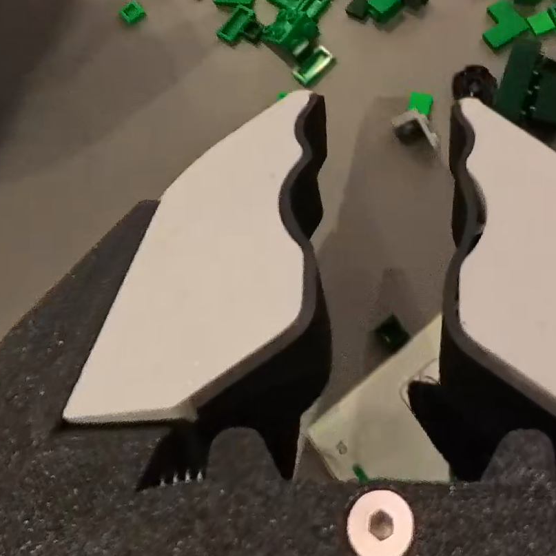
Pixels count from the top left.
In camera coordinates, the spot at <531, 165> has a depth of nine centimetres.
The grey table at <83, 162> lies at roughly twenty-two centimetres from the camera.
The actual distance between the spot at <253, 108> and the spot at <190, 320> is close to fourteen centimetres.
The camera sees the spot at <514, 398> at a depth of seven centimetres.
The distance from the camera to the spot at <253, 108> is twenty centimetres.
The spot at <190, 320> is at a depth of eight centimetres.
